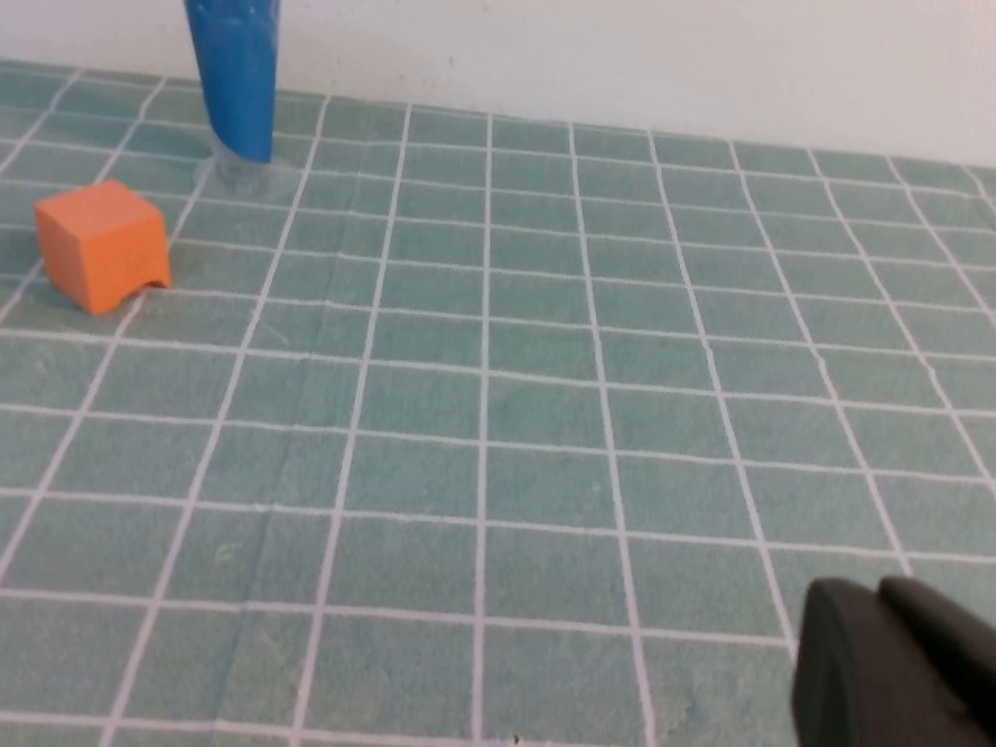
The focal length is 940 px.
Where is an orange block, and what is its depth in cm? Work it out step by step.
Location: (101, 234)
Edges: (44, 264), (164, 230)
Span in pixels = sqrt((164 - 44)^2 + (264 - 230)^2) = 125 px
Real span: about 4.7 cm
Depth = focal length * real span / span in pixels = 940 * 4.7 / 125 = 35.3 cm
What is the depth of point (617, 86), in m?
0.539
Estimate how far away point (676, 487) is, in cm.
32.8
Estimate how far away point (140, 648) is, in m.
0.258
